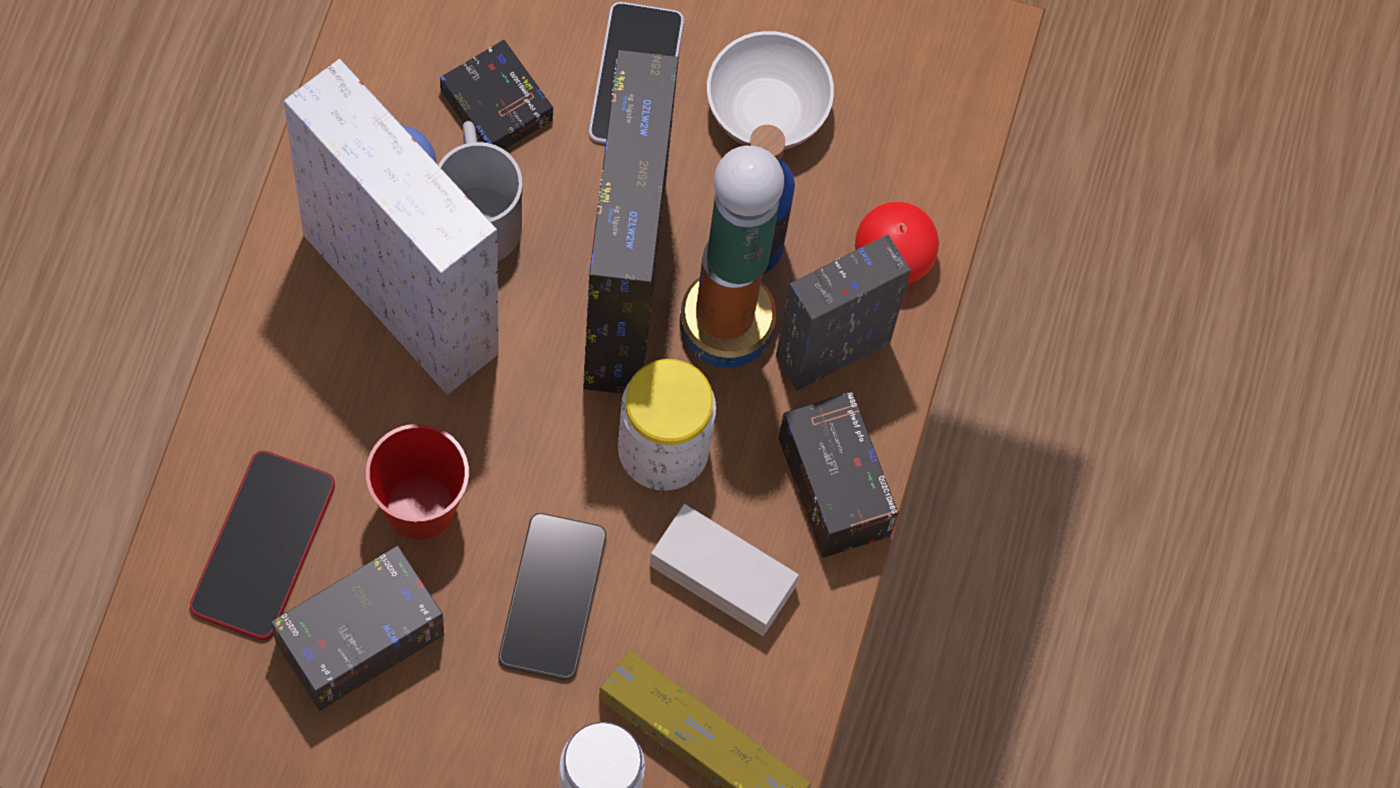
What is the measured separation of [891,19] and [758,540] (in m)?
0.525

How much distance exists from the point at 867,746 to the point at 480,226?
1.224m

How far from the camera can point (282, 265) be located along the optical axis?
3.146 m

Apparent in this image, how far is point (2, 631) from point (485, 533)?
3.348ft

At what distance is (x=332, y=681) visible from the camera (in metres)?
2.951

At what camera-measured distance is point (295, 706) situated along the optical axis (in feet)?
9.870

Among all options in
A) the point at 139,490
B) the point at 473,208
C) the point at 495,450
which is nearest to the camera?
the point at 473,208

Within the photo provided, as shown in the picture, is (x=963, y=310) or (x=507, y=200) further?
(x=963, y=310)

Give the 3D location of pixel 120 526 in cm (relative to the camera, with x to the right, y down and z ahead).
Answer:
(-65.1, 14.9, 394.1)

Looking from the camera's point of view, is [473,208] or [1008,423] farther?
[1008,423]

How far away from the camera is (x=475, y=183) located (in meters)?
3.168

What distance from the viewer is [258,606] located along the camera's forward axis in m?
3.029

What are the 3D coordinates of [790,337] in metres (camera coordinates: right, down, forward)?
(0.079, -0.049, 3.059)

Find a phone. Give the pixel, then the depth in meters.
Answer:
(552,596), 3.045 meters

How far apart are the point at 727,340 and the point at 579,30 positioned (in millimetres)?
346

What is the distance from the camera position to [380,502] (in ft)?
9.768

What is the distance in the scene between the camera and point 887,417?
3125 millimetres

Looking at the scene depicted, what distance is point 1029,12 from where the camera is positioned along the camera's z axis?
128.72 inches
